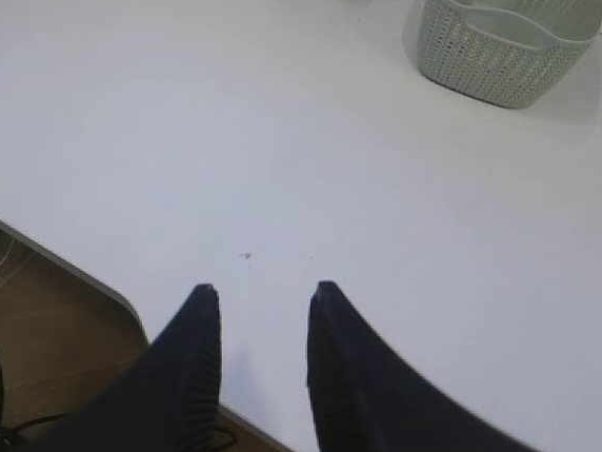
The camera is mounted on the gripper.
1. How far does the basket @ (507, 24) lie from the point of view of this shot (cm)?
The distance between the lens and the basket @ (507, 24) is 44.4 centimeters.
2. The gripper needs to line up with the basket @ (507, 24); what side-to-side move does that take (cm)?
Relative to the jaws, the side-to-side position of the basket @ (507, 24) is 21.6 centimeters to the right.
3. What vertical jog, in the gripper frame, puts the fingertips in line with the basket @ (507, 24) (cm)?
The gripper's vertical error to the basket @ (507, 24), expressed in its own frame, is 1.7 centimeters up.
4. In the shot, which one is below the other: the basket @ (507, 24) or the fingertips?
In the shot, the fingertips are below the basket @ (507, 24).
